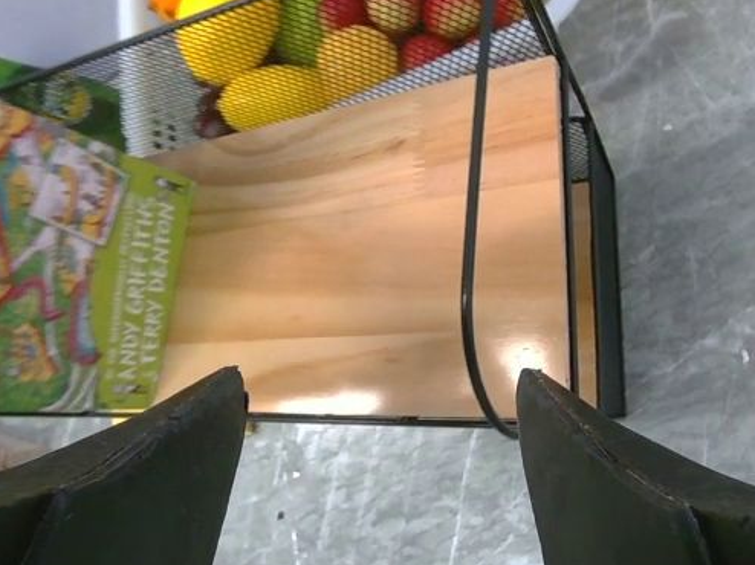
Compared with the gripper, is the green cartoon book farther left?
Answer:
yes
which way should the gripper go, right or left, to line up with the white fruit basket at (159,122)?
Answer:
left
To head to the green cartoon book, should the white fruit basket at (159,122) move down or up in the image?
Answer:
down
